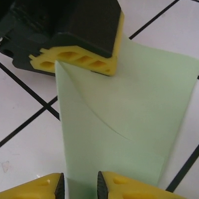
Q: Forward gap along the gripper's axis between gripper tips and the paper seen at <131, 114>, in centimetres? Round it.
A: around 6 centimetres
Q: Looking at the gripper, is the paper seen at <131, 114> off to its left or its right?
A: right
